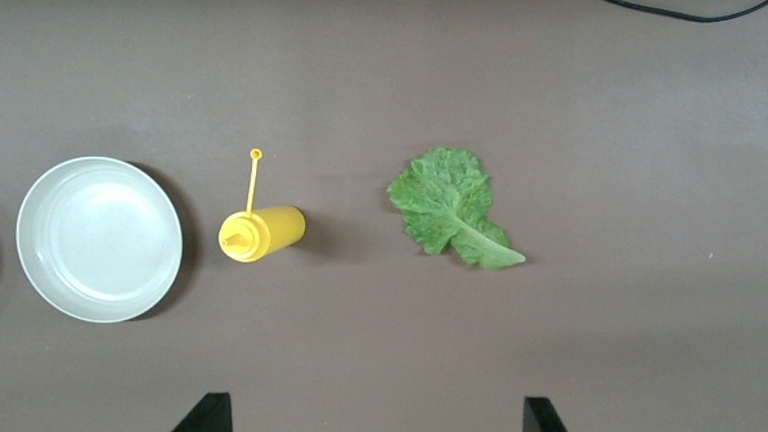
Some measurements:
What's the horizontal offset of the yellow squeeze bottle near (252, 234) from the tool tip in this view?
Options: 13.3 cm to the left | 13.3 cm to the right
13.3 cm to the left
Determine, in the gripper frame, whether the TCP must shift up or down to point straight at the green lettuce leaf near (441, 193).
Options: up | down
up
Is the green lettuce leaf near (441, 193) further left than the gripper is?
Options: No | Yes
No
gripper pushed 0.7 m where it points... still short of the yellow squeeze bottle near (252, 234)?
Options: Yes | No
No
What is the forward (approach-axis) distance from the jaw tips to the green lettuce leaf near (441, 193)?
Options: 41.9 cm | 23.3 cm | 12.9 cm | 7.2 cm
41.9 cm
